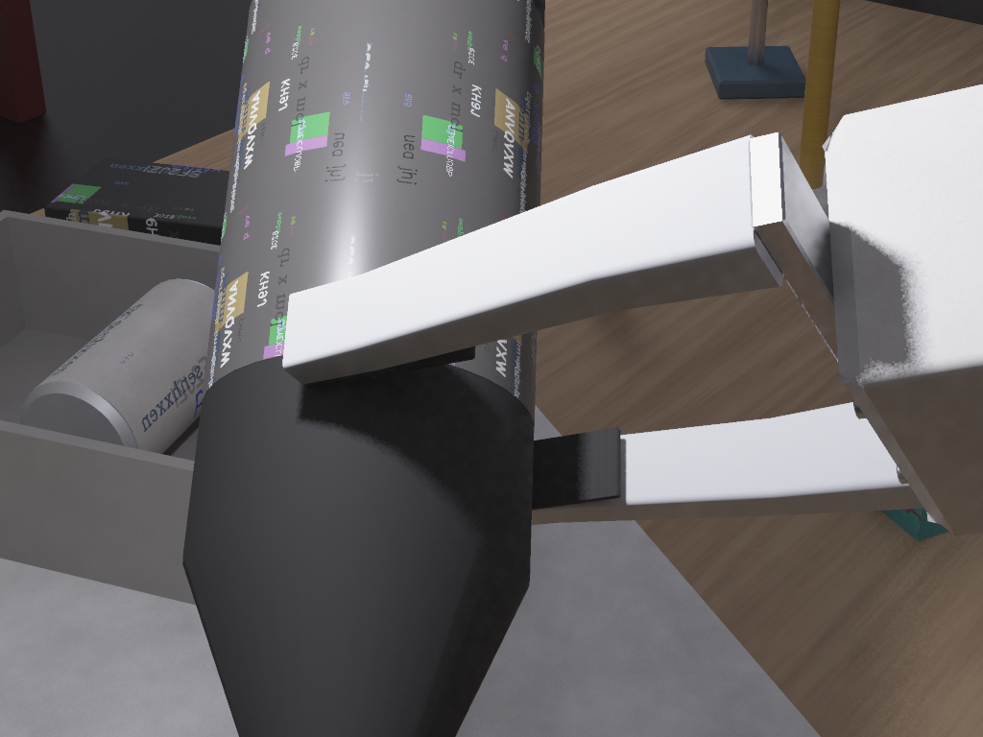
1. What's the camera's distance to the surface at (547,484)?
40.4 cm.
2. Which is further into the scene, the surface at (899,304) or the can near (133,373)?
The can near (133,373).
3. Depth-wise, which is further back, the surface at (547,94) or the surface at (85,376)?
The surface at (547,94).
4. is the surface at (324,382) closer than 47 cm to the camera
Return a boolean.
True
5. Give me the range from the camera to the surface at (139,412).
81.5 cm.
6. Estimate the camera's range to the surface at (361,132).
37.6 cm.
